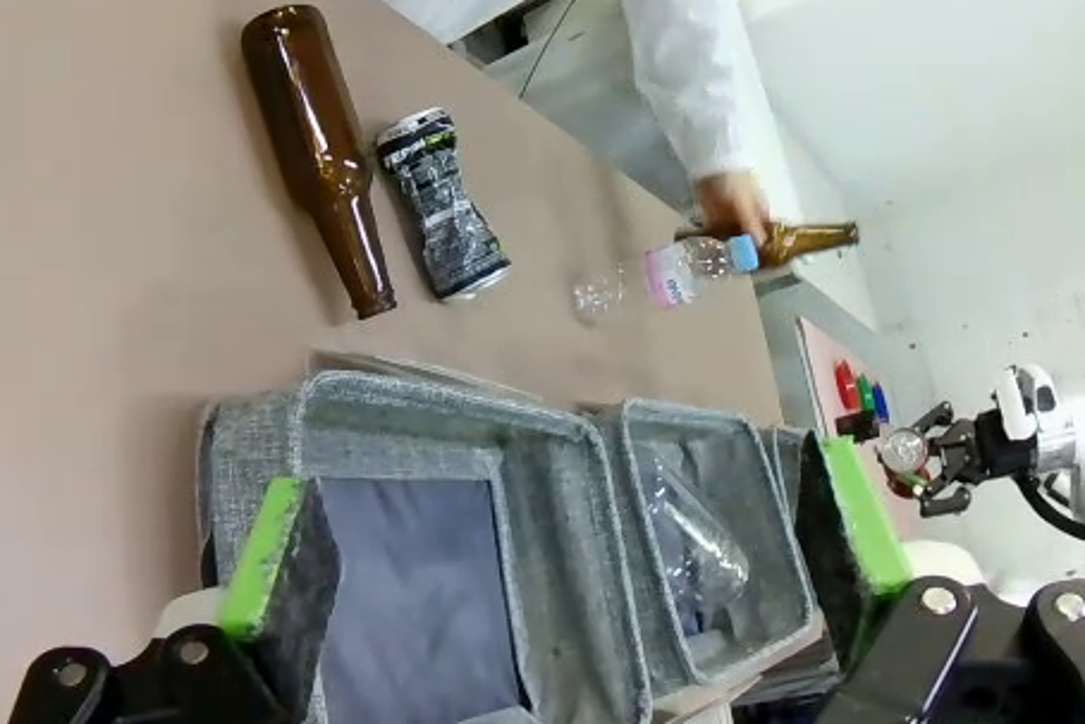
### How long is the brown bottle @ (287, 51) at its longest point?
Roughly 192 mm at its longest.

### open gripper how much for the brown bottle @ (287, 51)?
Roughly 50 mm.

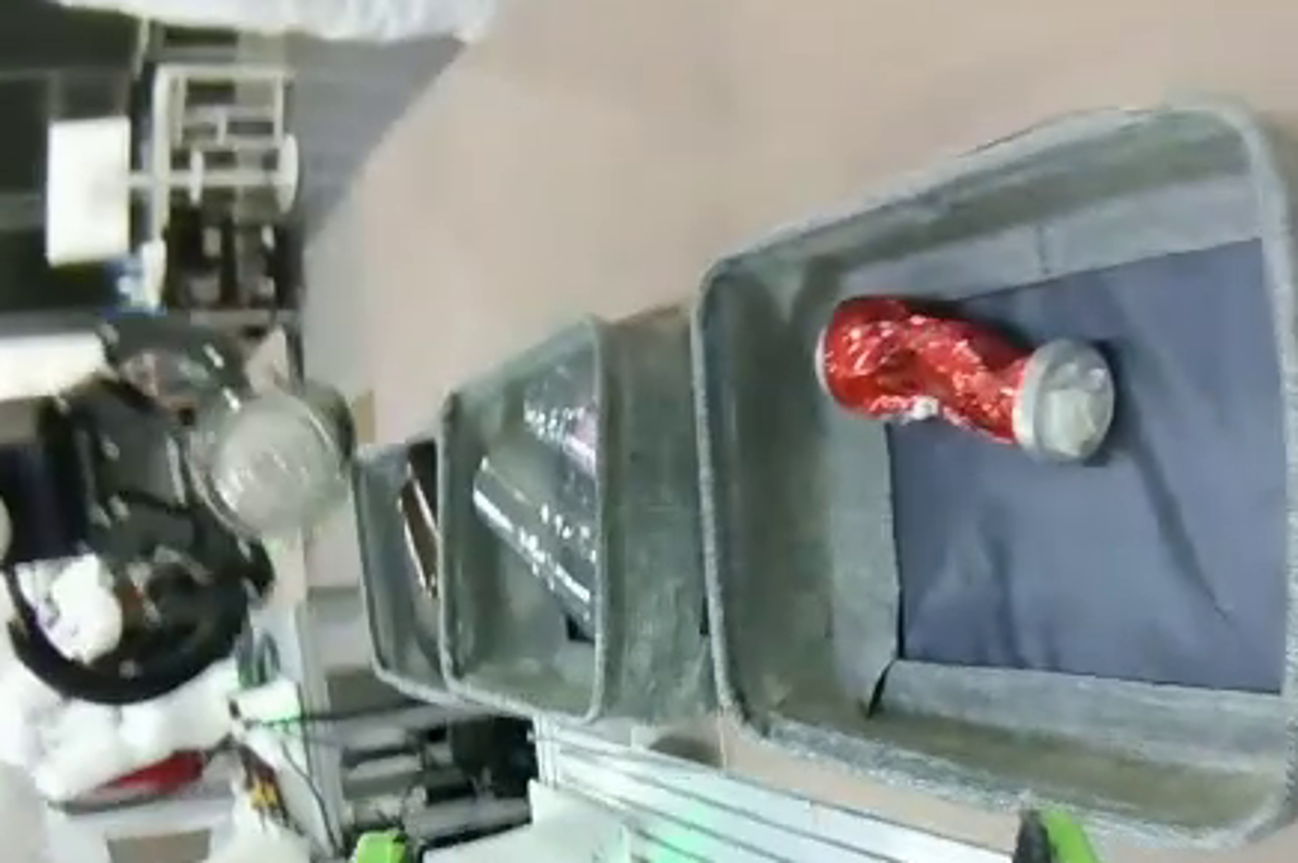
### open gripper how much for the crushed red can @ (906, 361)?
Roughly 41 mm.

